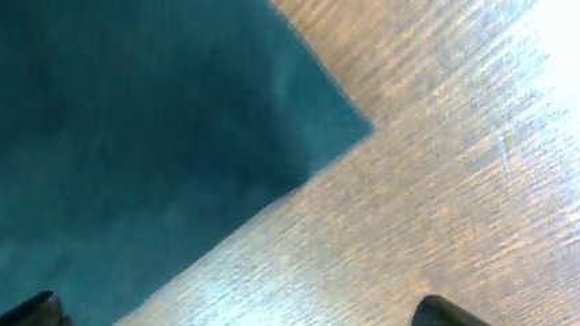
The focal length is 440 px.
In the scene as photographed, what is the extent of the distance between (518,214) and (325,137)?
62 millimetres

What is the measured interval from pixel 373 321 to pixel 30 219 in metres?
0.14

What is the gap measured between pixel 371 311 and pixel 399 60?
9.2 cm

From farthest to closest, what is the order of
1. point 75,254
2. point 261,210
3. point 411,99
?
1. point 75,254
2. point 261,210
3. point 411,99

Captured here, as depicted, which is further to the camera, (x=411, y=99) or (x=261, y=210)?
(x=261, y=210)

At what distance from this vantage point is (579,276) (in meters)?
0.15

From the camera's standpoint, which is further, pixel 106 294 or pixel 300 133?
pixel 106 294

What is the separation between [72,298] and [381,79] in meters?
0.16

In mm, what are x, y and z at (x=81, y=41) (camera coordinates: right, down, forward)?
(-63, -37, 126)

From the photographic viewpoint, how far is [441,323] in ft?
0.28

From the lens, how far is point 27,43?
0.419 ft

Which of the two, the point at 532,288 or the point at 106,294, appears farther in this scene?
the point at 106,294

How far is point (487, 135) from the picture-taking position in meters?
0.13

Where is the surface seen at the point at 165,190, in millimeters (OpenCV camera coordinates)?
(-43, 9, 149)

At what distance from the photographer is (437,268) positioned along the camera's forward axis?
0.15 meters

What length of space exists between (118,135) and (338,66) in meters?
0.07

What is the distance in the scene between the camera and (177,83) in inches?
5.09

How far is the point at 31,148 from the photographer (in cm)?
14.6

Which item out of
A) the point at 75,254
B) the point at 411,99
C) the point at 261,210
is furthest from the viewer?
the point at 75,254

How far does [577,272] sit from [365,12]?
105 millimetres

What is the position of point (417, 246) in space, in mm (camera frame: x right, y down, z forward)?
(41, 27, 148)

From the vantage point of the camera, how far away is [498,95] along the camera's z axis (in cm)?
12.2

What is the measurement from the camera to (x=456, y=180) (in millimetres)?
135
